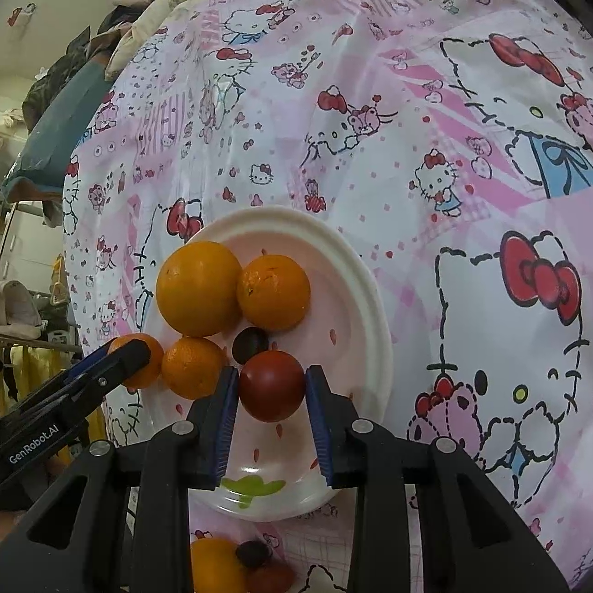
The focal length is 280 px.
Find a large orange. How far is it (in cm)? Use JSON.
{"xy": [199, 278], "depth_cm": 16.0}
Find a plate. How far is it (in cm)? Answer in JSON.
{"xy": [272, 480], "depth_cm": 14.5}
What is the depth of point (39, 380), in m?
1.222
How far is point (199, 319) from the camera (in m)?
0.165
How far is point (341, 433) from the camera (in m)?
0.076
